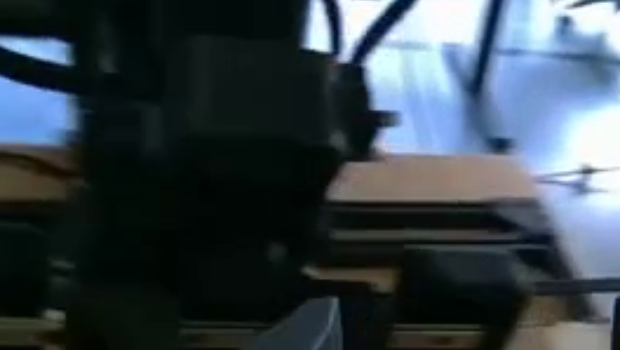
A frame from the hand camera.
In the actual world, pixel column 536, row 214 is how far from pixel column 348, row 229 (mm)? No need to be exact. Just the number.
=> 187
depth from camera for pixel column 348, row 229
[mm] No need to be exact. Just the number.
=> 689
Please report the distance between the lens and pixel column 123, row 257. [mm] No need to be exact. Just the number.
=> 222
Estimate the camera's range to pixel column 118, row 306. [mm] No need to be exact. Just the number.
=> 217
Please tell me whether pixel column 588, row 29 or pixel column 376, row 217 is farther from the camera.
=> pixel column 588, row 29
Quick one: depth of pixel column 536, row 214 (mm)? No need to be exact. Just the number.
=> 719
